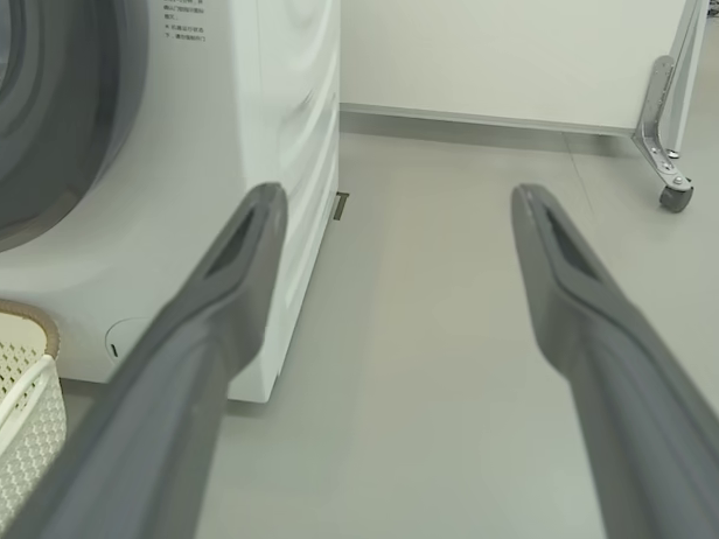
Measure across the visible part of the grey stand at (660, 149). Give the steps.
True span ≈ 26.4 cm
Endpoints: (650, 78), (670, 212)
Span in pixels = √((670 − 650)² + (212 − 78)²) = 135 px
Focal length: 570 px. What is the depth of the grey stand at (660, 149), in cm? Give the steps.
Distance from the camera = focal length × true span ÷ span in pixels = 570 × 26.4 ÷ 135 = 111.5 cm
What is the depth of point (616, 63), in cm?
107.6
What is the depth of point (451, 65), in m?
1.099
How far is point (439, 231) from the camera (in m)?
0.980
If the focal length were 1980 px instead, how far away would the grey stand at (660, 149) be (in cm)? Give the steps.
Distance from the camera = focal length × true span ÷ span in pixels = 1980 × 26.4 ÷ 135 = 387.2 cm
